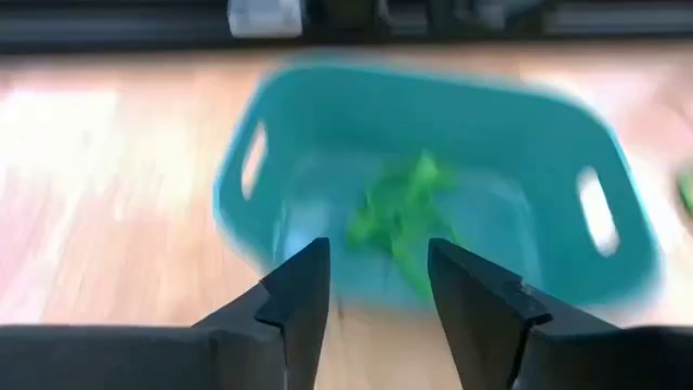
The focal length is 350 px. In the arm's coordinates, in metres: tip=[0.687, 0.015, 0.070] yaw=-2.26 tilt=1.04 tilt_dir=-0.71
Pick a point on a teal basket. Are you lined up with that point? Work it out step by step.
Teal basket: pixel (350, 118)
Spot straight below the gripper: (367, 325)
Error right in the picture ≈ -0.009 m
Error up in the picture ≈ 0.093 m
Picture right, in the arm's axes = (cos(yaw), sin(yaw)) = (cos(-2.26), sin(-2.26)) = (-0.636, -0.772)
Picture up, in the arm's axes = (-sin(yaw), cos(yaw)) = (0.772, -0.636)
Move = error right * picture right + error up * picture up = -0.009 * (-0.636, -0.772) + 0.093 * (0.772, -0.636) = (0.078, -0.052) m
New position = tip + move = (0.687, 0.015) + (0.078, -0.052) = (0.765, -0.037) m
Distance to move = sqrt(0.078^2 + (-0.052)^2) = 0.094 m
Lined up (within 0.02 m)? 0.094 >= 0.02, so no
